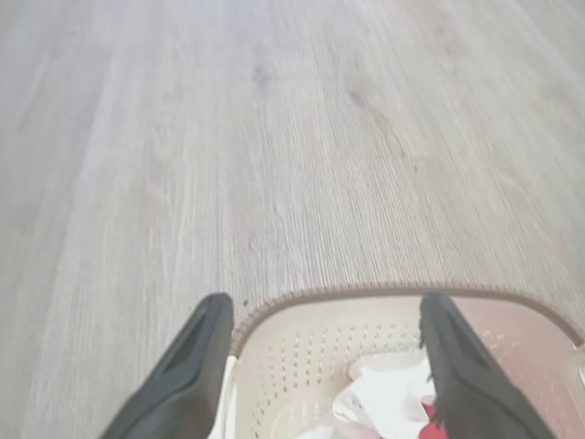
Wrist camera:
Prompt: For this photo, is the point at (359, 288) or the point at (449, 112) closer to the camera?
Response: the point at (359, 288)

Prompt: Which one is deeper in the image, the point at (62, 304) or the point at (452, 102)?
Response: the point at (452, 102)

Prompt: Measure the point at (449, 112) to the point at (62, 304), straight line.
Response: 26.6 inches

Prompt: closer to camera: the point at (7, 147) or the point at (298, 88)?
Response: the point at (7, 147)

